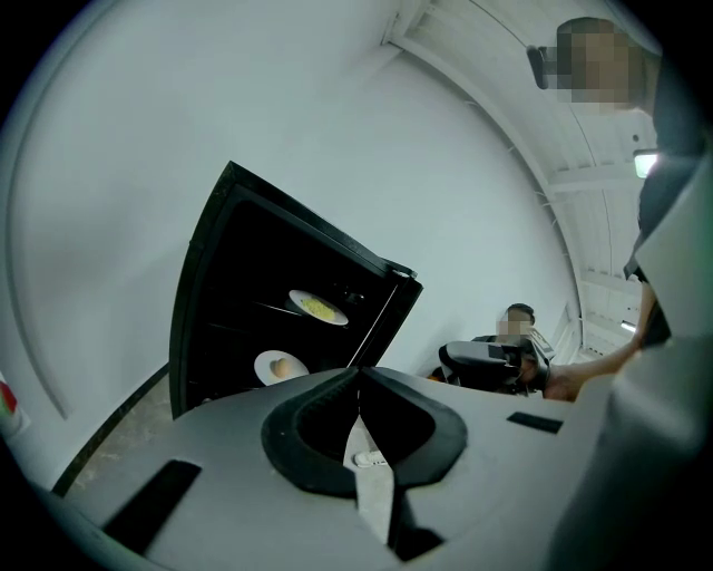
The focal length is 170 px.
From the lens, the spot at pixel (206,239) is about 164 millimeters away.
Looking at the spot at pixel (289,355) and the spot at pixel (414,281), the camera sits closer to the spot at pixel (414,281).
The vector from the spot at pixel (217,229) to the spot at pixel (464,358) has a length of 337 millimeters.
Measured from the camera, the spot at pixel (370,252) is 318 millimeters away.
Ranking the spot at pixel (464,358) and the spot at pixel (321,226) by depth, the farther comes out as the spot at pixel (321,226).
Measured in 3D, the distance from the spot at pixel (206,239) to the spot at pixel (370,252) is 262 millimeters.
